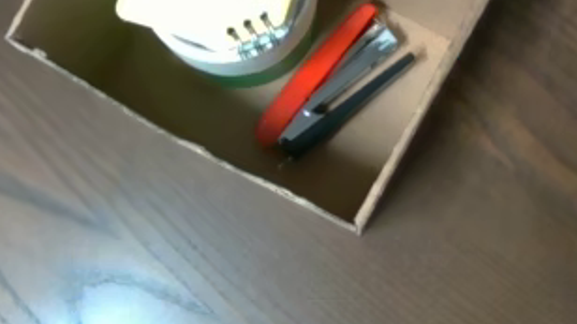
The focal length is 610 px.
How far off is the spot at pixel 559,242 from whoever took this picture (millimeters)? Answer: About 348 mm
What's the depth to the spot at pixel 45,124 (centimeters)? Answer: About 39.3 cm
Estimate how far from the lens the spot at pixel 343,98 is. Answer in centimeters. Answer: About 36.7 cm
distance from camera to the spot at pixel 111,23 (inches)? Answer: About 14.4 in
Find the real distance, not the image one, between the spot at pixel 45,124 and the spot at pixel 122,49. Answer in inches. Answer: About 2.7 in
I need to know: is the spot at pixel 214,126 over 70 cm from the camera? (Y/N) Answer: N
